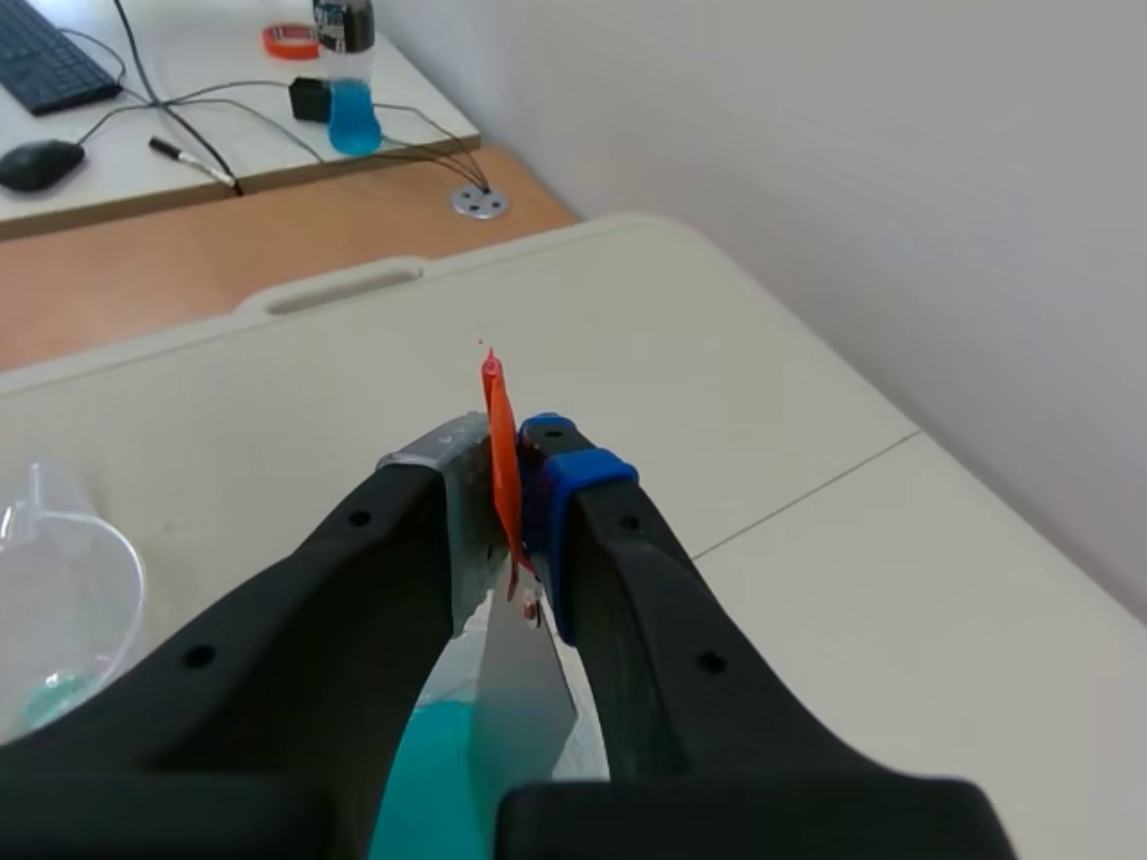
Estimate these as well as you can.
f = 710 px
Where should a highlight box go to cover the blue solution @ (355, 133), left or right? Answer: Left.
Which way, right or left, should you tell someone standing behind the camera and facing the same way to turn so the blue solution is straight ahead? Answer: Left.
